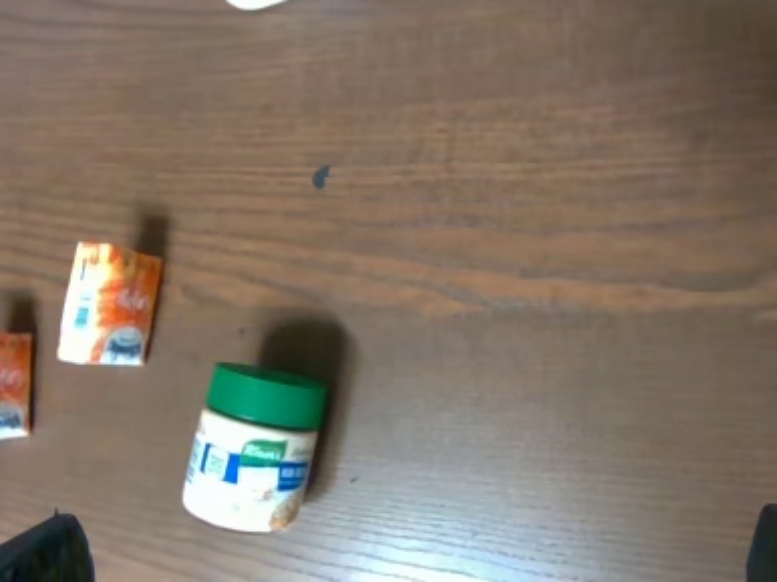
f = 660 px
Suppose the green-lidded jar got nudged directly away from the packet @ (113, 291). Would it move to the right or left in the image?
Answer:
right
From which side of the photo should a sideways-moving cover start so that the packet @ (113, 291) stays visible longer than the green-lidded jar, right or left?
Answer:
right
